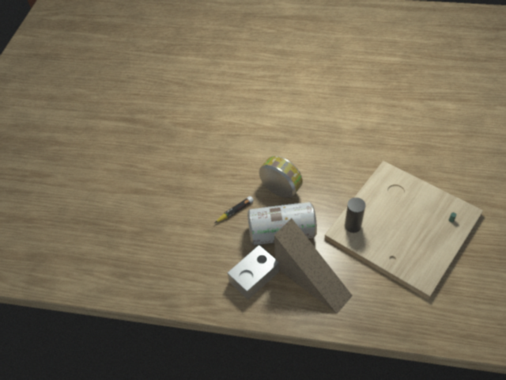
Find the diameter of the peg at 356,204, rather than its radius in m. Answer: 0.03
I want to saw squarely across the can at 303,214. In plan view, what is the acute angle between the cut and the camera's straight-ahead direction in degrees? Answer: 6
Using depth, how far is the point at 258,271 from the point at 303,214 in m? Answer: 0.13
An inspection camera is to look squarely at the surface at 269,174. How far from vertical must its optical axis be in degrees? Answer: 90
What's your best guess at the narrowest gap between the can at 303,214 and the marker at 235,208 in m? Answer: 0.04
